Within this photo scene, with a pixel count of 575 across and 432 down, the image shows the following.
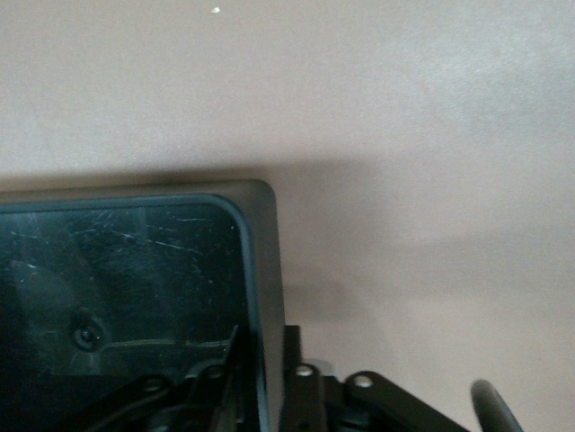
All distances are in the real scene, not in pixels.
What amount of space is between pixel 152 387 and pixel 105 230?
13.0cm

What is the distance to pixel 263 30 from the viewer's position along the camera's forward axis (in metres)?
0.190

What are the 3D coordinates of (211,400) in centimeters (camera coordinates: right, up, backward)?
(-2.3, -5.3, -10.1)

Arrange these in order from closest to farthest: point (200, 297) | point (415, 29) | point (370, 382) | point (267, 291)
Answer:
1. point (370, 382)
2. point (267, 291)
3. point (415, 29)
4. point (200, 297)

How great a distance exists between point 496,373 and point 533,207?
111 millimetres

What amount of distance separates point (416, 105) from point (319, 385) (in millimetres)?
153

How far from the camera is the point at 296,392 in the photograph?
4.15 inches

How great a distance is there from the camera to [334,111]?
0.646 ft

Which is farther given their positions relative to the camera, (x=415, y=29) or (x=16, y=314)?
(x=16, y=314)

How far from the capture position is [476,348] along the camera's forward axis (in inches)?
8.76

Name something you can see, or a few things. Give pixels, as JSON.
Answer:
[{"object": "wall", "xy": [266, 261]}]

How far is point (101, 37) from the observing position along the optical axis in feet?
0.661

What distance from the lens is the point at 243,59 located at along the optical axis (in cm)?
19.5

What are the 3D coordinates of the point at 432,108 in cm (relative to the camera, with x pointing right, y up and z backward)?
(7.9, 6.0, -19.0)

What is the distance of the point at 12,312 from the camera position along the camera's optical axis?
0.747 feet

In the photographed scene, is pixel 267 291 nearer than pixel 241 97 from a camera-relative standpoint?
Yes

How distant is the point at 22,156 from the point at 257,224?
184 mm

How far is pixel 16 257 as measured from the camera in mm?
218
